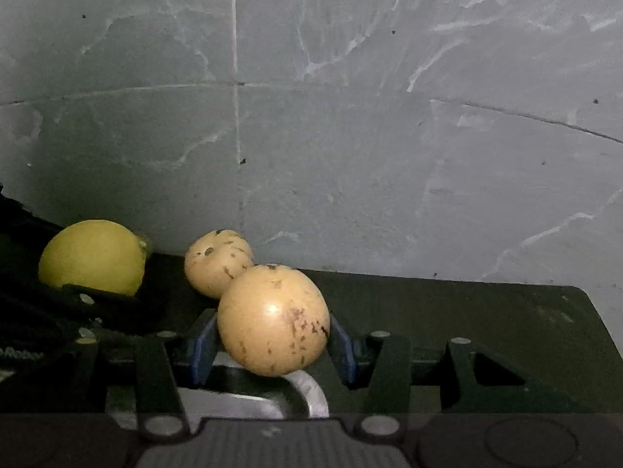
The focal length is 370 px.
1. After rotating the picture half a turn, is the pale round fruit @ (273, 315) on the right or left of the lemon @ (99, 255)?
left
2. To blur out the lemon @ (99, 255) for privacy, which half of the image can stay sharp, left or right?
right
